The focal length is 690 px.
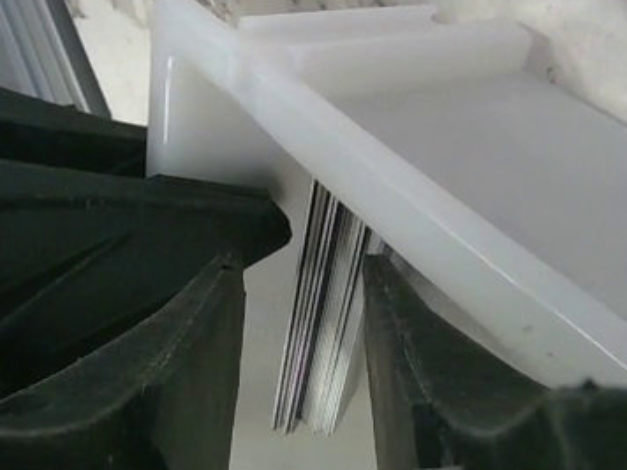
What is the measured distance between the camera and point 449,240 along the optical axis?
0.089m

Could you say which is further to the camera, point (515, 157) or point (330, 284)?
point (330, 284)

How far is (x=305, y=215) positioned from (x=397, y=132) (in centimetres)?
5.7

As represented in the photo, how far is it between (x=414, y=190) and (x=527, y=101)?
2.55 inches

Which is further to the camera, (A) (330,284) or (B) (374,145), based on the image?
(A) (330,284)

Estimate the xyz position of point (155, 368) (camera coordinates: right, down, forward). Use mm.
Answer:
(-19, 16, 87)

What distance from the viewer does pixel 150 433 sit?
0.256ft

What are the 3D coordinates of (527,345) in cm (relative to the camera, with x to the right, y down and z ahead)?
(2.6, 1.3, 8.4)

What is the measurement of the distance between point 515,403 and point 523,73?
0.350ft

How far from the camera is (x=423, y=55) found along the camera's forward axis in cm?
13.4

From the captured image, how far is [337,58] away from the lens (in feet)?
0.397

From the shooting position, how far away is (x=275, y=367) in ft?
0.639

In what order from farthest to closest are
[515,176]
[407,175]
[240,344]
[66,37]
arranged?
[66,37] > [240,344] > [515,176] > [407,175]

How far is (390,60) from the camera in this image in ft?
0.423

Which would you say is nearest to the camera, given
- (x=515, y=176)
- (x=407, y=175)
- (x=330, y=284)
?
(x=407, y=175)

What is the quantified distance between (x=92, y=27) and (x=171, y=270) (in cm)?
26.0

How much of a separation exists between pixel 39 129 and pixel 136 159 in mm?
22

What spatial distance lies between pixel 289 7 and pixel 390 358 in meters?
0.167

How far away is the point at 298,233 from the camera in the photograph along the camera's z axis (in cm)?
17.3

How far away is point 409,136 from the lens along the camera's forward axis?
0.119 meters

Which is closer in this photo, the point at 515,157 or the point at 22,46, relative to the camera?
the point at 515,157

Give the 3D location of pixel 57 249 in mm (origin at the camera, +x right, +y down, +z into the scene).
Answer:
(-54, 3, 147)

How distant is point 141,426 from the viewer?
2.95 inches
